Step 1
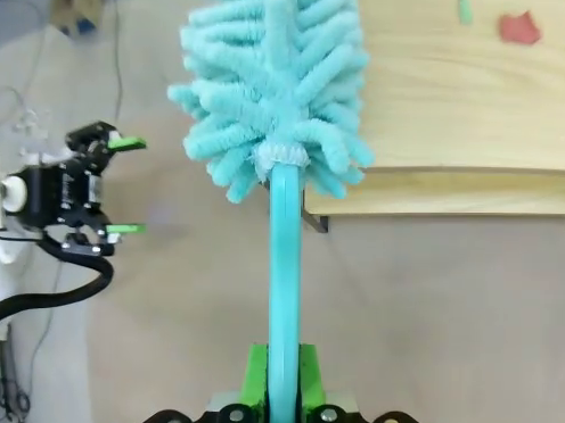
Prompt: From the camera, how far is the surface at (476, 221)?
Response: about 50.8 cm

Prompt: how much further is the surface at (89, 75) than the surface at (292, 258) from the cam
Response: about 64.7 cm

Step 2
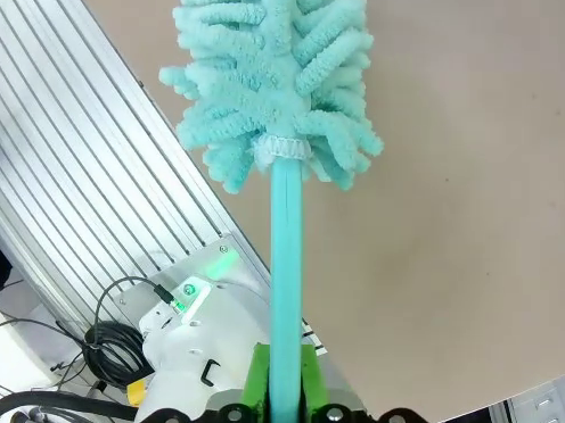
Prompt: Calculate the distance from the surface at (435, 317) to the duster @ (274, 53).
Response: about 32.7 cm

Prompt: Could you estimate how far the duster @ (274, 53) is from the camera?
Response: about 11.7 cm

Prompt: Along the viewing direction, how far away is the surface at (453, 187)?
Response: about 31.5 cm

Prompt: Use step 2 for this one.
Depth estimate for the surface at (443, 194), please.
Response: about 31.9 cm

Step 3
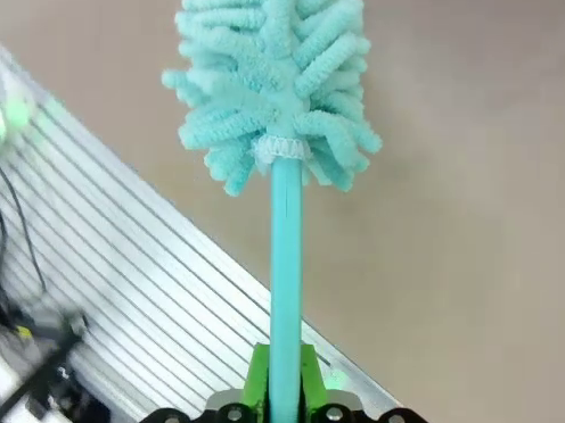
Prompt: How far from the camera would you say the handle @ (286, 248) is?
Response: about 11.7 cm

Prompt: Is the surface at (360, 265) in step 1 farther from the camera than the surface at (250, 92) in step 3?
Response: yes

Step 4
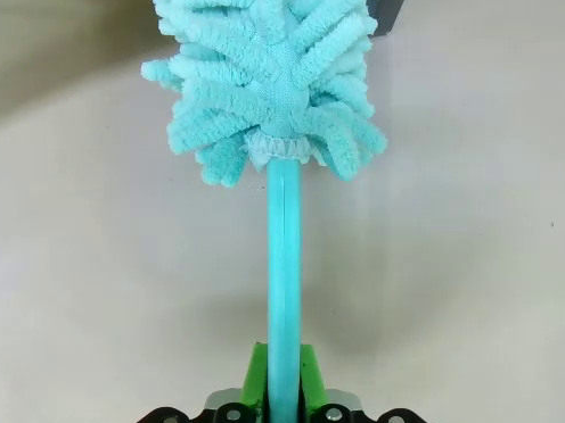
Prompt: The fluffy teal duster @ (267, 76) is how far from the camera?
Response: about 11.3 cm

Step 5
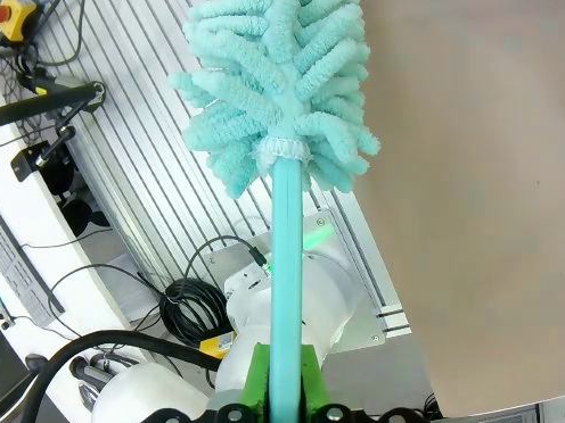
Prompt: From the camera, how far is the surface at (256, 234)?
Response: about 66.6 cm

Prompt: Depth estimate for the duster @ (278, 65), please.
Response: about 12.8 cm

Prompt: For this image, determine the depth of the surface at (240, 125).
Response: about 13.0 cm

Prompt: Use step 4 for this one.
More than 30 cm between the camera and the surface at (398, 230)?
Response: no

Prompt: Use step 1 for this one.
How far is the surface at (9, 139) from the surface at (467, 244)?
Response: about 98.6 cm

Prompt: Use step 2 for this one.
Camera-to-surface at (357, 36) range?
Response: about 11.8 cm

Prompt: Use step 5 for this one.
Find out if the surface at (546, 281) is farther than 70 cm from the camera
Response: no

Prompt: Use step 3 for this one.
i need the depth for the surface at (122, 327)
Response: about 63.1 cm

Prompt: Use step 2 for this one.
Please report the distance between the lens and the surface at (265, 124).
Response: about 11.7 cm

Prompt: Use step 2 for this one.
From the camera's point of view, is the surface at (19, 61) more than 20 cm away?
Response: yes

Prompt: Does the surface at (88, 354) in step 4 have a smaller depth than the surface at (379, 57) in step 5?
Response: yes

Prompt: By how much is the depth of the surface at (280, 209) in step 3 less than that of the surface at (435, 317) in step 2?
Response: 25.1 cm

